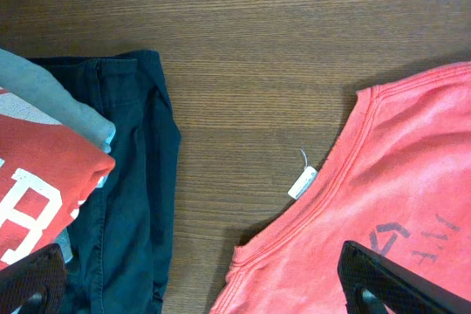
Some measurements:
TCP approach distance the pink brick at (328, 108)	Pink brick not visible
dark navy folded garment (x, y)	(129, 192)
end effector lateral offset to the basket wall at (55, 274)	No basket wall in this image
